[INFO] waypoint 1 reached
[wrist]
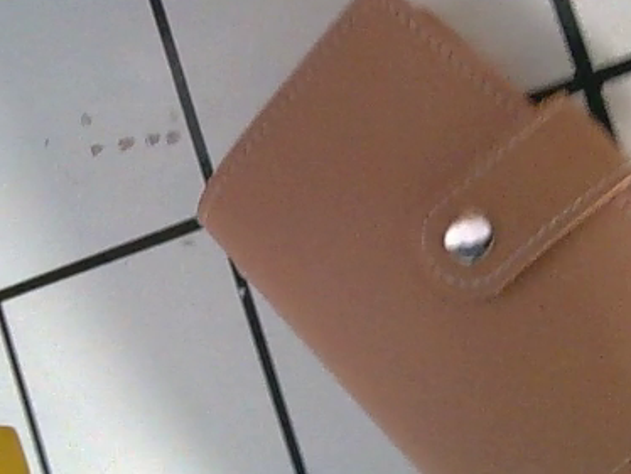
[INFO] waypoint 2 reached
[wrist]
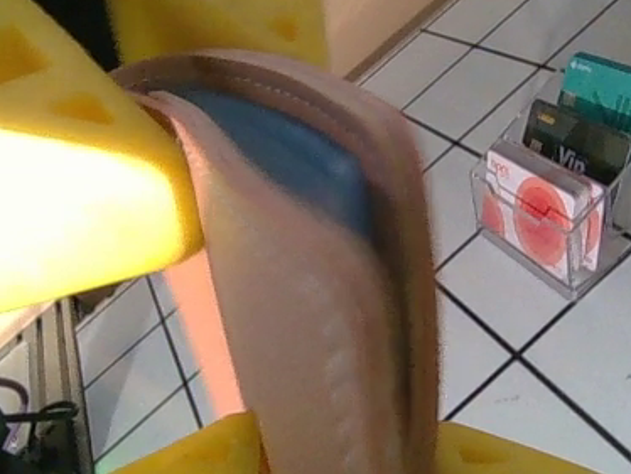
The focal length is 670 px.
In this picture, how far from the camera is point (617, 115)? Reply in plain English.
Point (617, 115) sits about 15.4 in away.

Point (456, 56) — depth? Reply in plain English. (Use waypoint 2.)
25.5 in.

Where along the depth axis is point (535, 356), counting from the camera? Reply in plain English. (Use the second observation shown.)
Around 15.1 in.

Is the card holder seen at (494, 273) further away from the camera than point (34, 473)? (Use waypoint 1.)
no

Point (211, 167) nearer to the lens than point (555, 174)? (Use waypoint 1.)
no

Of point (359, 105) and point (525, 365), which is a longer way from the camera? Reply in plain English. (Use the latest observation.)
point (525, 365)

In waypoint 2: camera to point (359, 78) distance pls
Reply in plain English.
I'd estimate 29.0 in.

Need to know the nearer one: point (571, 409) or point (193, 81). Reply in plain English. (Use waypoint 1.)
Point (571, 409) is closer.

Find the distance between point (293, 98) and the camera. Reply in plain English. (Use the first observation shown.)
Maybe 5.9 in.

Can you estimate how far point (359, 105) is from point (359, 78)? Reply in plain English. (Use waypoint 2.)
Looks like 27.4 in.

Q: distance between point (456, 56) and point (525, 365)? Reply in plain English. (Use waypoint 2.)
About 14.4 in, straight-line.

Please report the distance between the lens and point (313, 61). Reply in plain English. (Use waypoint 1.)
The camera is 5.8 in from point (313, 61).

